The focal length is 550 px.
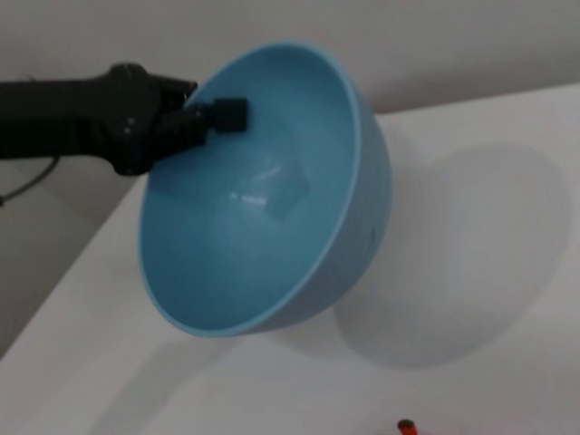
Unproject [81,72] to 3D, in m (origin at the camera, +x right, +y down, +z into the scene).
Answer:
(-0.275, -0.188, 0.709)

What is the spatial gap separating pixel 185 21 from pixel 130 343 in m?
0.324

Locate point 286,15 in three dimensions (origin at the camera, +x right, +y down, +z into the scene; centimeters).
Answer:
(-0.8, -18.2, 49.6)

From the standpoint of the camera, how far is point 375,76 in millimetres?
511

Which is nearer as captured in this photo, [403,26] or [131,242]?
[403,26]

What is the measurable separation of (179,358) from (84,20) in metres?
0.393

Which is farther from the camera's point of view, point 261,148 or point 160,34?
point 160,34

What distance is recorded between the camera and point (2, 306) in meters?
1.181

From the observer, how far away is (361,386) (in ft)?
1.180

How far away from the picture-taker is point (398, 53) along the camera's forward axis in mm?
476

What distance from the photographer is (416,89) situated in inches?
19.70

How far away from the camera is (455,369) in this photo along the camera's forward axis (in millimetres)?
329

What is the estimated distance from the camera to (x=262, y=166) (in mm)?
414

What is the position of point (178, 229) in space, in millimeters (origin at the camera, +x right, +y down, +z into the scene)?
(-87, 8, 404)

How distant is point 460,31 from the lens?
432 millimetres

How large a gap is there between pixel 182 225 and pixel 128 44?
1.030 feet

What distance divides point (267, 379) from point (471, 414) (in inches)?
6.13

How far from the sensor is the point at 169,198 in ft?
1.332

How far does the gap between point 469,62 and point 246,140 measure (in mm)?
198

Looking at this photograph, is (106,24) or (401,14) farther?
(106,24)

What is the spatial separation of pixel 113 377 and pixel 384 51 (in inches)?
15.20
